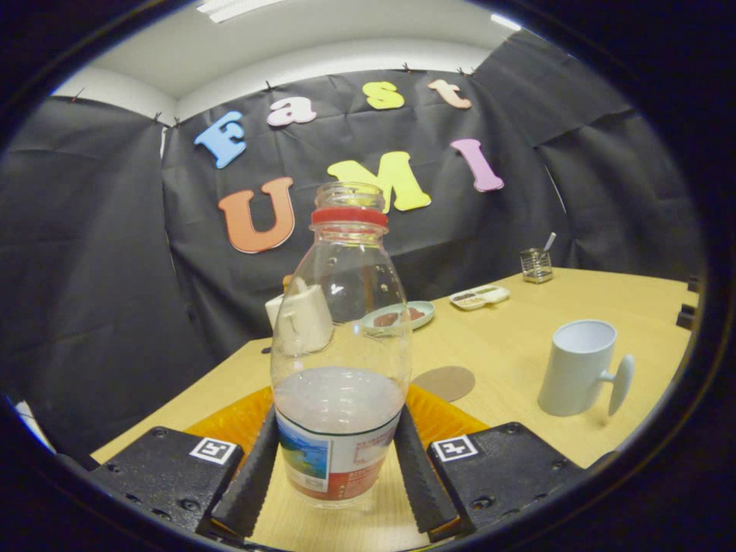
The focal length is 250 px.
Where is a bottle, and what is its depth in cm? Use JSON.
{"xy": [340, 351], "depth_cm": 8.7}
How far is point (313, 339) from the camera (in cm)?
8.9
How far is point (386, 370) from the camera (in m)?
0.090
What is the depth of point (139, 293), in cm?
70.1
